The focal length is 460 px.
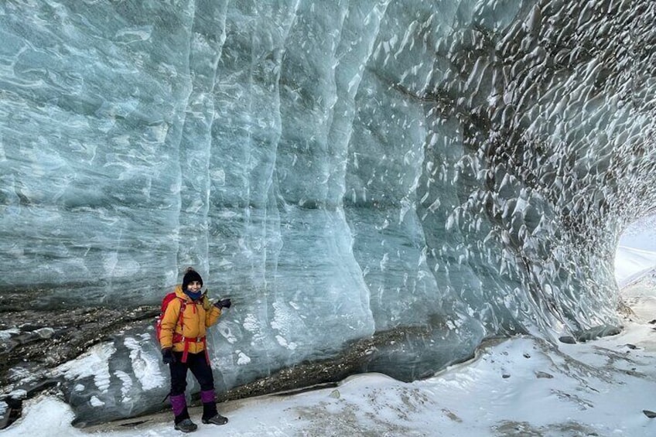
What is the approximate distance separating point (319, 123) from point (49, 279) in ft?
9.03

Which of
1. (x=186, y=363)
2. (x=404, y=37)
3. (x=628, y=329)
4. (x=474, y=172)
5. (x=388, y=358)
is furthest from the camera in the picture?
(x=628, y=329)

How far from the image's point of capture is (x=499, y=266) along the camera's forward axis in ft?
21.9

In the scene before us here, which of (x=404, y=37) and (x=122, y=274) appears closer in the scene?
(x=122, y=274)

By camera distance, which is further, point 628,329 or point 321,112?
point 628,329

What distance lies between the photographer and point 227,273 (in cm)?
396

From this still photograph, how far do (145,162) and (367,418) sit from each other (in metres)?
2.71

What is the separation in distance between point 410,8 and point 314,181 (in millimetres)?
2517

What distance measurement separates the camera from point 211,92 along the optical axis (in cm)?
399

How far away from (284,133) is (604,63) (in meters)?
6.59

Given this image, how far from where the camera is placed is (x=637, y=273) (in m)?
19.6

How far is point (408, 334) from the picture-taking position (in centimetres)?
487

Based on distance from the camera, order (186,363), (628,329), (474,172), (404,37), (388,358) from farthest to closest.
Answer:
(628,329) > (474,172) > (404,37) > (388,358) > (186,363)

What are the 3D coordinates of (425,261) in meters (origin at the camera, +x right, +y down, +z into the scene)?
(1.17, 0.51, 5.49)

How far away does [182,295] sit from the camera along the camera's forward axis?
3.26 m

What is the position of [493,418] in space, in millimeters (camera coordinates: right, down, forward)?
(1504, 1817, 4176)

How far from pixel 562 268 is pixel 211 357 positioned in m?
6.85

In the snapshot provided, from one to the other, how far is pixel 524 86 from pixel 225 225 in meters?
5.71

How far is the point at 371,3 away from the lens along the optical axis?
198 inches

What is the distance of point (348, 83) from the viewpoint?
4930 mm

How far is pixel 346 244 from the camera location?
4766mm

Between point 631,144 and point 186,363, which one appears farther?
point 631,144

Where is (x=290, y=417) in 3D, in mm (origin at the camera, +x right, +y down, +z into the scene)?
(-284, 1505, 3473)
